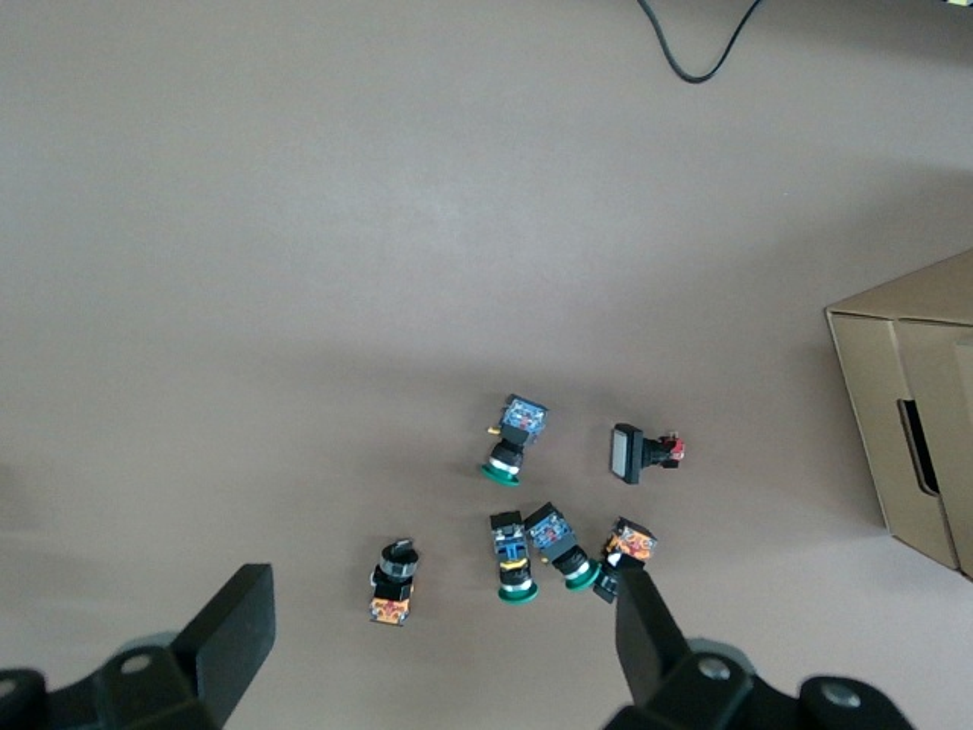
<question>What would it take, sideways and vertically, for the arm to point at the cardboard box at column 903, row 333?
A: 34 cm to the right, 5 cm up B: 34 cm to the left, 5 cm down C: 34 cm to the right, 5 cm down D: 34 cm to the left, 5 cm up</question>
<answer>A: 34 cm to the right, 5 cm up</answer>
<question>After going 20 cm forward, am I still short of the cardboard box?
A: No B: Yes</question>
<answer>B: Yes</answer>
